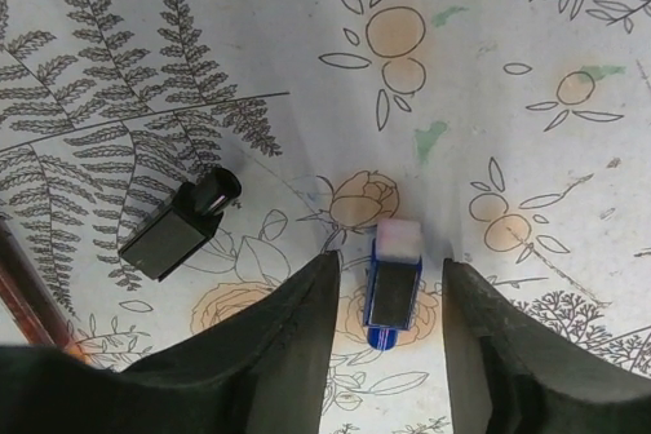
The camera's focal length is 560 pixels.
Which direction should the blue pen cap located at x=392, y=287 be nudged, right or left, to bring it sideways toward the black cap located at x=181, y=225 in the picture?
left

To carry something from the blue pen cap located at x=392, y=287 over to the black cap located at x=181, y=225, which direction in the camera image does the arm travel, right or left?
left

